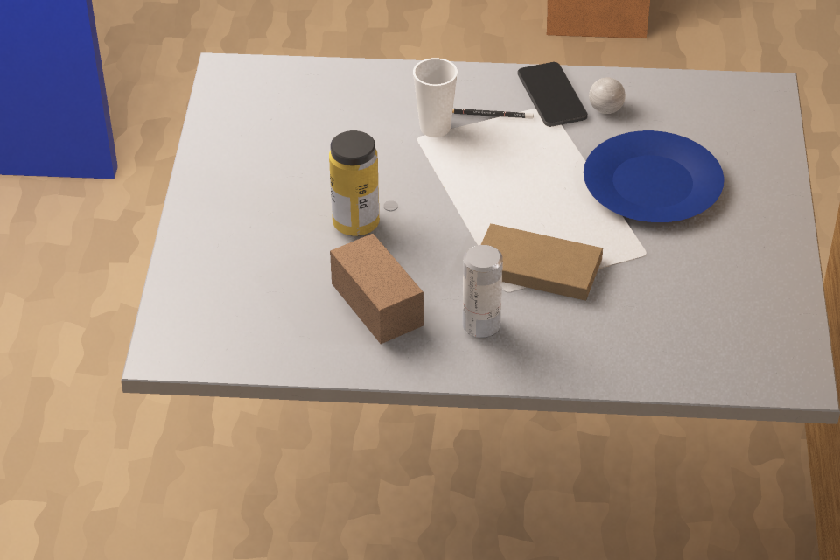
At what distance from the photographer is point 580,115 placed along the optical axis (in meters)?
2.918

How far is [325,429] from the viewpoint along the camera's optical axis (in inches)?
137.39

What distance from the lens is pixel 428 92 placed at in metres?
2.825

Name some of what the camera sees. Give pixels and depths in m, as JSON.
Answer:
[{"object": "jar", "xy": [354, 183], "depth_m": 2.660}, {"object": "box", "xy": [545, 261], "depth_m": 2.661}]

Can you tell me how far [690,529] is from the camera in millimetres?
3314

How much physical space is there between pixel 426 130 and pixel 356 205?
0.843 ft

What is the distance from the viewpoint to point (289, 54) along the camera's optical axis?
14.148 ft

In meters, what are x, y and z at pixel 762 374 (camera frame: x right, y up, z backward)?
(0.464, -0.127, -2.536)

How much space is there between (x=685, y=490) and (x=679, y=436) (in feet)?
0.425

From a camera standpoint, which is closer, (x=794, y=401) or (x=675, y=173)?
(x=794, y=401)

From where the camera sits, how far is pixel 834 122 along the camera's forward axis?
162.38 inches

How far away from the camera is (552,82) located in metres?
2.978

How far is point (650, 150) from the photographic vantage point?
2.859 m

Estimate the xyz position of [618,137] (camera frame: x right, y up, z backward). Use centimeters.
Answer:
(30.4, 21.8, -286.8)

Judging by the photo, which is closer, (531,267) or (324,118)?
(531,267)

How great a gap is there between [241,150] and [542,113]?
1.544 feet

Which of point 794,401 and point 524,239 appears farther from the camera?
point 524,239

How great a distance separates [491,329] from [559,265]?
155 millimetres
